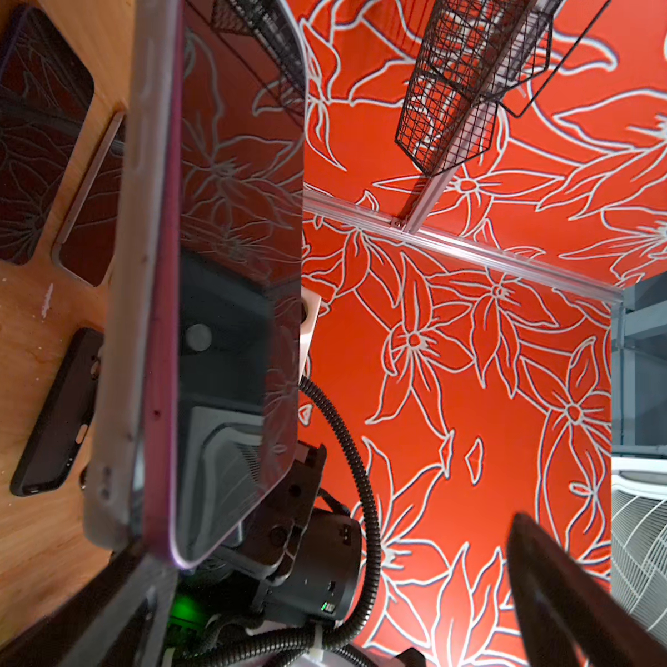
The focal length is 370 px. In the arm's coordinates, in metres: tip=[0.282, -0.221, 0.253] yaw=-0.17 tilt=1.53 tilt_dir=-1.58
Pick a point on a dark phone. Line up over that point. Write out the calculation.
Dark phone: at (3, 177)
Where the gripper would land: (214, 513)
Offset right in the picture: about 0.035 m (as if seen from straight overhead; perspective puts the point's pixel left of the landing spot)
Offset up in the picture: about -0.182 m (as if seen from straight overhead; perspective puts the point's pixel above the landing spot)
Picture right, in the arm's axes = (cos(yaw), sin(yaw)) = (cos(-0.17), sin(-0.17)) = (0.986, -0.169)
Picture up, in the arm's axes = (-sin(yaw), cos(yaw)) = (0.169, 0.986)
Move = offset right * picture right + offset up * picture up = 0.035 * (0.986, -0.169) + (-0.182) * (0.169, 0.986) = (0.004, -0.185) m
Goal = tip + move = (0.282, -0.221) + (0.004, -0.185) = (0.286, -0.406) m
Length of the move = sqrt(0.004^2 + (-0.185)^2) = 0.185 m
Lined up to begin with (within 0.02 m)? 0.185 >= 0.02, so no
